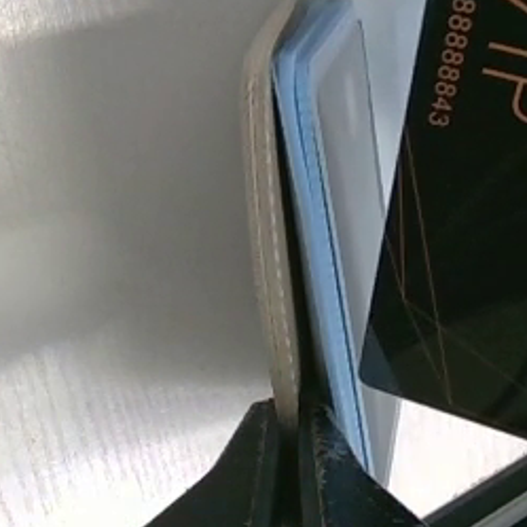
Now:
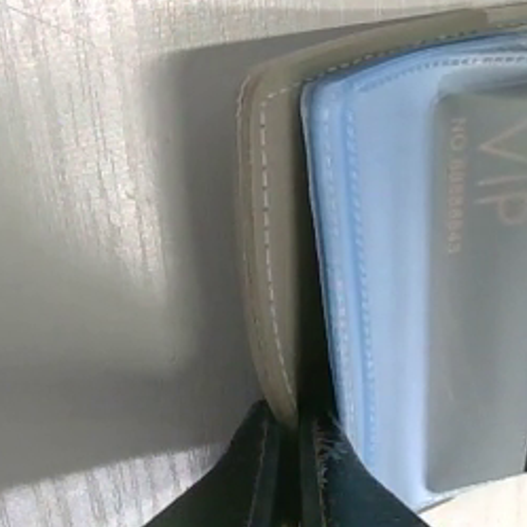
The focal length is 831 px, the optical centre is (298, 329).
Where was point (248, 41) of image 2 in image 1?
[88, 12]
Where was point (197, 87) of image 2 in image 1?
[49, 52]
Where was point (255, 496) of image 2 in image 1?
on the gripper
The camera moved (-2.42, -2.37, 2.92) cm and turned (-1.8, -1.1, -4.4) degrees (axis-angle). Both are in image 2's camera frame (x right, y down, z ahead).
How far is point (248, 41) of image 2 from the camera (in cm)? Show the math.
Same point in image 1: (88, 12)
Lens distortion: small
With the camera's turn undone = (88, 12) rotated by (1.8, 1.1, 4.4) degrees = (128, -32)
Shift in x = 128 - 248 = -120 px
Pixels from centre = 128 - 298 = -170 px
Depth = (focal length · move right - pixels from centre · move ahead) / shift = (831 · (-2.42) - (-170) · 2.92) / (-120) = (-2011.02 - (-496.4)) / (-120) = -1514.62 / (-120) = 12.6 cm
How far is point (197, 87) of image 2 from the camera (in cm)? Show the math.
Same point in image 1: (49, 52)
Lens distortion: small
With the camera's turn undone = (49, 52) rotated by (1.8, 1.1, 4.4) degrees = (87, 6)
Shift in x = 87 - 197 = -110 px
Pixels from centre = 87 - 298 = -211 px
Depth = (focal length · move right - pixels from centre · move ahead) / shift = (831 · (-2.42) - (-211) · 2.92) / (-110) = (-2011.02 - (-616.12)) / (-110) = -1394.9 / (-110) = 12.7 cm
